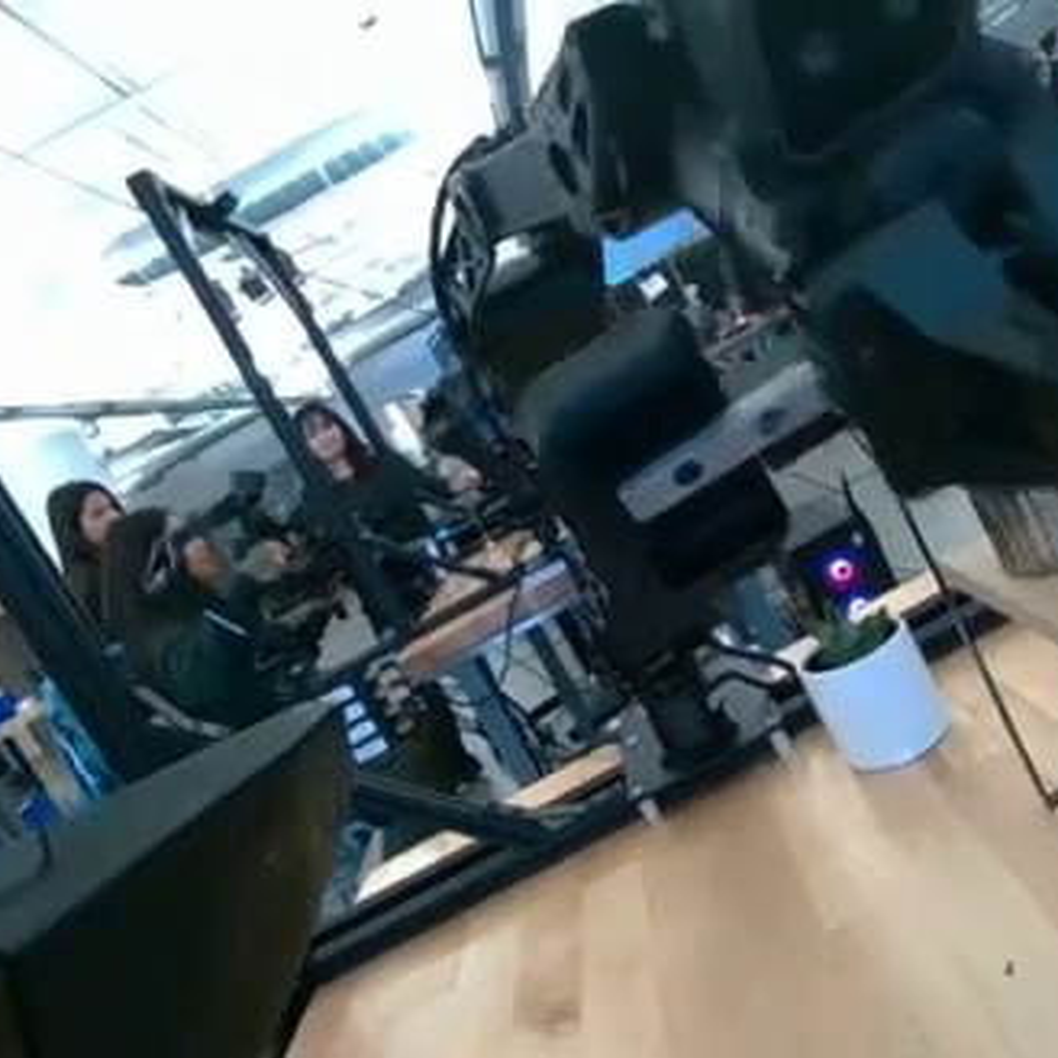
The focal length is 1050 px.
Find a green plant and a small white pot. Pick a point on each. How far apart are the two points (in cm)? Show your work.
Green plant: pixel (846, 633), depth ≈ 66.8 cm
Small white pot: pixel (875, 698), depth ≈ 64.2 cm
Difference in the image plane ≈ 4.0 cm
Depth difference = 66.8 - 64.2 = 2.6 cm
Straight-line distance = sqrt(difference in the image plane^2 + depth difference^2) = sqrt(4.0^2 + 2.6^2) = 4.8 cm
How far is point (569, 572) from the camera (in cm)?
202.9
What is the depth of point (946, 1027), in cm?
43.0
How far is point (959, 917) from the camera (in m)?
0.490
